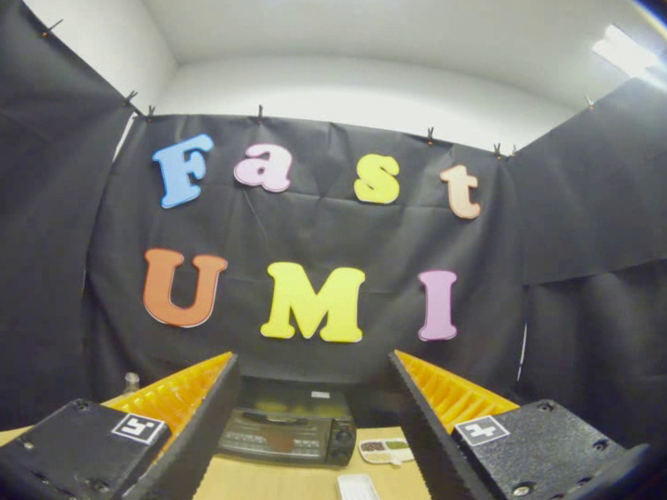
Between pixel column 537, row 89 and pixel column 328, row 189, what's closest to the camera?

pixel column 328, row 189

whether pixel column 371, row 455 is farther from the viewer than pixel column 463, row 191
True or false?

false

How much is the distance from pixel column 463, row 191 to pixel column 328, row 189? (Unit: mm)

598 mm

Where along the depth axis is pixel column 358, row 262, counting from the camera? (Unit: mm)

1067 mm

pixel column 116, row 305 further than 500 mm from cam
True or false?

true

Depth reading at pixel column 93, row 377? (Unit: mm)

793 mm

